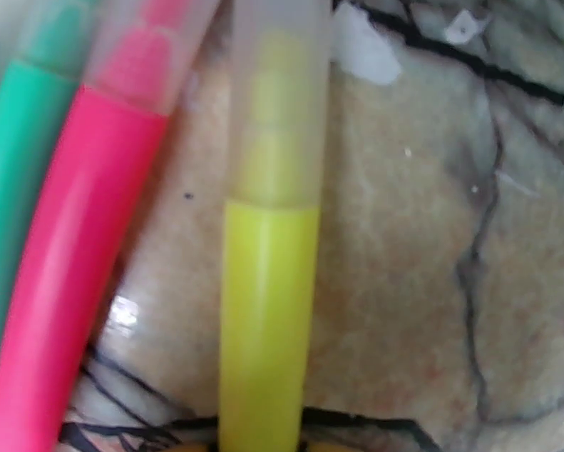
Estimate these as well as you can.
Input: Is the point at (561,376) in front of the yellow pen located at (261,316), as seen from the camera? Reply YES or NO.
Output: NO
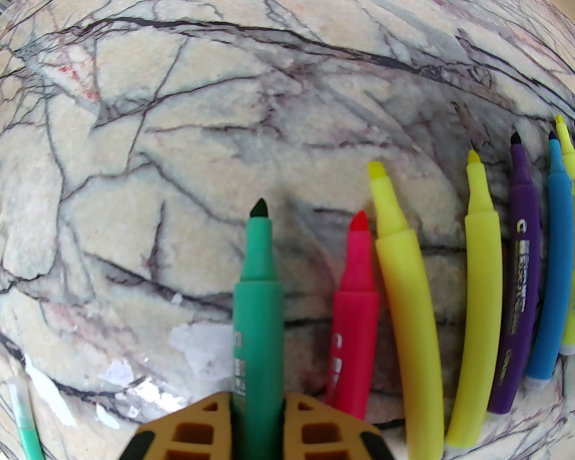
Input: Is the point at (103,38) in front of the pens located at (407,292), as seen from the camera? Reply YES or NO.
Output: NO
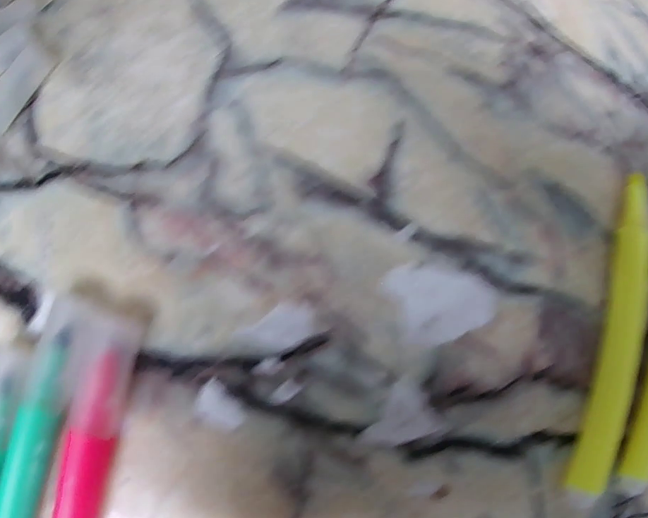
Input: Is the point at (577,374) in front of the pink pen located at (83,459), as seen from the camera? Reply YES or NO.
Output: NO
